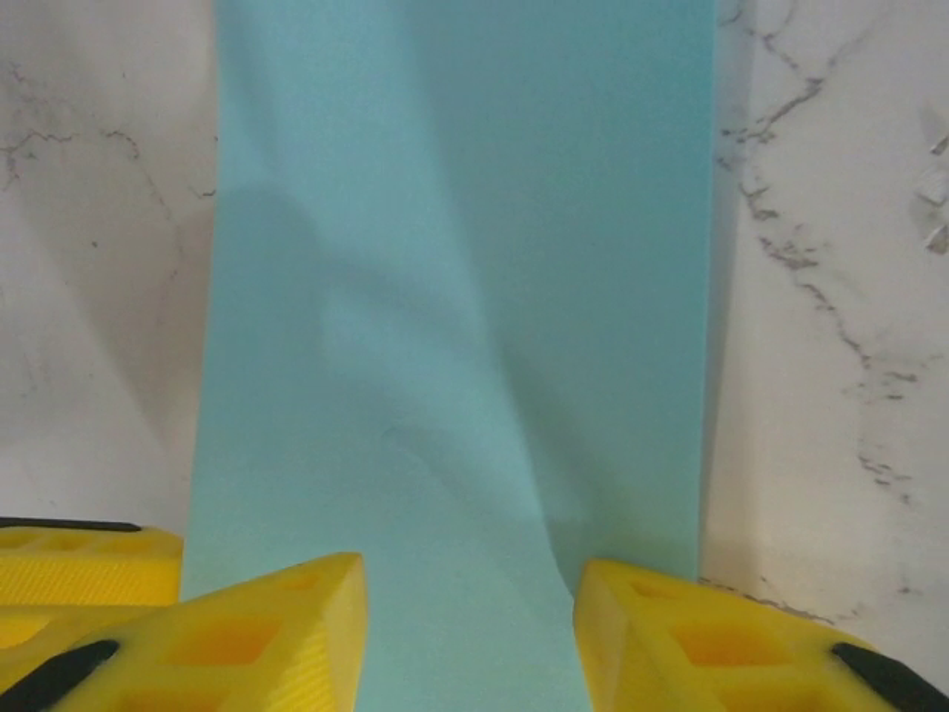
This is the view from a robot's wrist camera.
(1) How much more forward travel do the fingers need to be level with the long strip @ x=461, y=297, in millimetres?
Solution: 23 millimetres more.
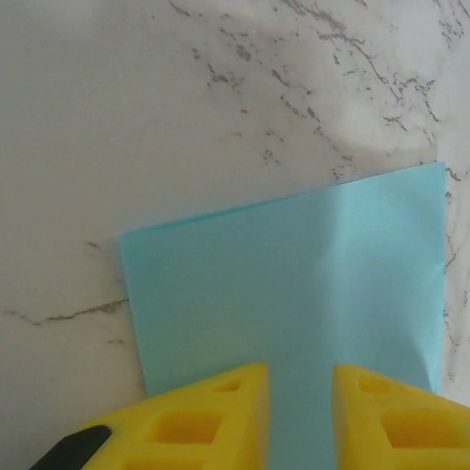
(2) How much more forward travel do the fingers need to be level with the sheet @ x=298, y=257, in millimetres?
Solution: 14 millimetres more.
